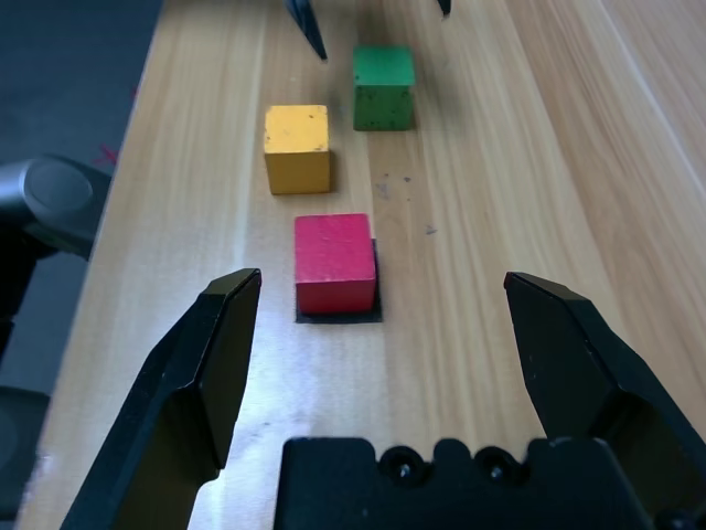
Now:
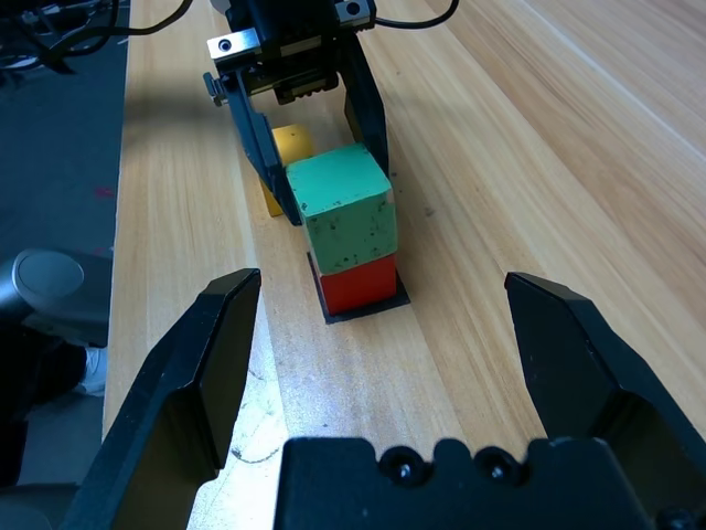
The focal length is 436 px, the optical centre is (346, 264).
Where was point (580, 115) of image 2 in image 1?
[620, 160]
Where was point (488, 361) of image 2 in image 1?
[439, 402]
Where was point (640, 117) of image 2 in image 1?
[683, 178]
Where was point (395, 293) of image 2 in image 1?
[370, 309]
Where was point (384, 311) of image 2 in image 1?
[354, 324]
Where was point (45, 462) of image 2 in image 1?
[40, 344]
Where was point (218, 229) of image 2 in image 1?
[217, 195]
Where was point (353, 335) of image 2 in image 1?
[318, 340]
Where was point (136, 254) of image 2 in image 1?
[132, 201]
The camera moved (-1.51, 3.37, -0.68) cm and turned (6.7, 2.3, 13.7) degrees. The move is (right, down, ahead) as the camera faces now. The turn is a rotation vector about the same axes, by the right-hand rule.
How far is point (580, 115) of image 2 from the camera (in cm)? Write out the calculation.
Match in image 1: (620, 160)
Lens distortion: small
With the camera's turn undone = (620, 160) rotated by (-6.7, -2.3, -13.7) degrees = (564, 158)
Disparity in y = 158 − 115 = 43 px
Pixels from centre = 158 − 264 = -106 px
Depth = (focal length × move down − pixels from centre × move ahead) ÷ disparity = (436 × 3.37 − (-106) × (-0.68)) ÷ 43 = (1469.32 − 72.08) ÷ 43 = 1397.24 ÷ 43 = 32.5 cm
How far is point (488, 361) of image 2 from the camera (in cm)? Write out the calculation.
Match in image 1: (439, 402)
Lens distortion: small
With the camera's turn undone = (439, 402) rotated by (-6.7, -2.3, -13.7) degrees = (462, 433)
Disparity in y = 433 − 361 = 72 px
Pixels from centre = 433 − 264 = 169 px
Depth = (focal length × move down − pixels from centre × move ahead) ÷ disparity = (436 × 3.37 − 169 × (-0.68)) ÷ 72 = (1469.32 − (-114.92)) ÷ 72 = 1584.24 ÷ 72 = 22.0 cm
